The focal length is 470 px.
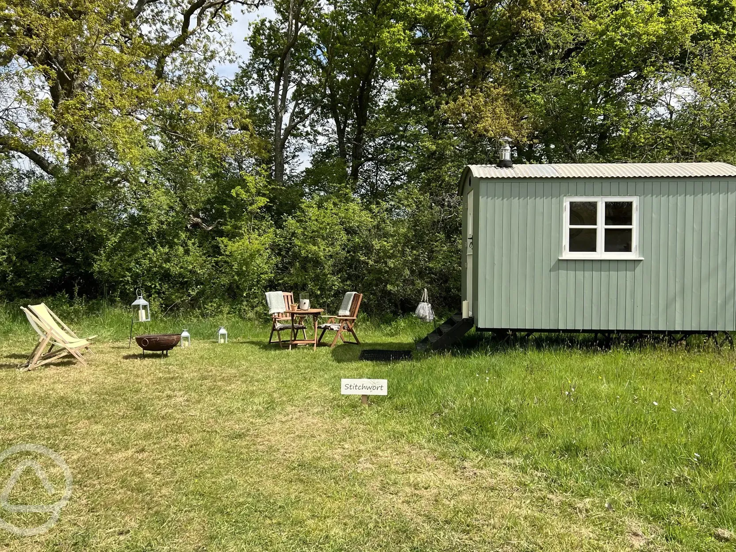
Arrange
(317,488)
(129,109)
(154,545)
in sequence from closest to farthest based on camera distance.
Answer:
(154,545)
(317,488)
(129,109)

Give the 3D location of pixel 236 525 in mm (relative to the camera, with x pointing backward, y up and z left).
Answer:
(-2650, -1392, 734)

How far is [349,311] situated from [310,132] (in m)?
9.49

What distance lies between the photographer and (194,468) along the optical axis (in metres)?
3.38

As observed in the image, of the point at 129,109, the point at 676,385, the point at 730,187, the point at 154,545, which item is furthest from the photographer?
the point at 129,109

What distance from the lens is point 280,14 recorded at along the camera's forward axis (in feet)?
49.5

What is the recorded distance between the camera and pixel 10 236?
10489 millimetres

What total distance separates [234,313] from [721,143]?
1173 centimetres

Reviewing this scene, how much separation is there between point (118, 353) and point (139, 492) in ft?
17.2

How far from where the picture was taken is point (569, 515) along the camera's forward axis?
107 inches

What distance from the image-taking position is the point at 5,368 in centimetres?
648

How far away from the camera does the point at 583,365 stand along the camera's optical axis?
18.7ft

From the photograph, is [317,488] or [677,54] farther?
[677,54]

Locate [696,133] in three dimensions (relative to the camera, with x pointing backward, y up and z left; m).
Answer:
(-11.03, 3.34, -7.68)

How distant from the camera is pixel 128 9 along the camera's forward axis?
11.2m

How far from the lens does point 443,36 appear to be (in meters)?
13.5

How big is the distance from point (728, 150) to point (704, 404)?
825 cm

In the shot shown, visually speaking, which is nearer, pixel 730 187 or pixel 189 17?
pixel 730 187

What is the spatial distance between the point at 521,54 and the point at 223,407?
13469mm

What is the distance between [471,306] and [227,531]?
5528 millimetres

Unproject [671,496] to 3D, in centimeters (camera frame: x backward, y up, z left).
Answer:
(-284, -133, -182)

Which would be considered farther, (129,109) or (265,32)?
(265,32)

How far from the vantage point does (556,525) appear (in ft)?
8.61
